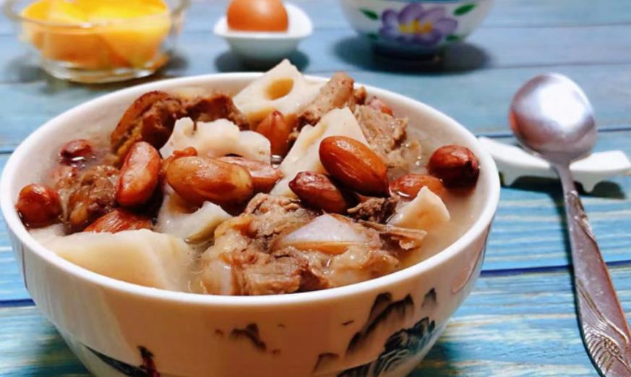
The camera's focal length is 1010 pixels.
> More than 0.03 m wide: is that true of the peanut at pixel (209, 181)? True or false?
False
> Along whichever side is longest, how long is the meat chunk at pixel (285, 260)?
Around 0.043 m
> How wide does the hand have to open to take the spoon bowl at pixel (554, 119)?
Around 0.032 m
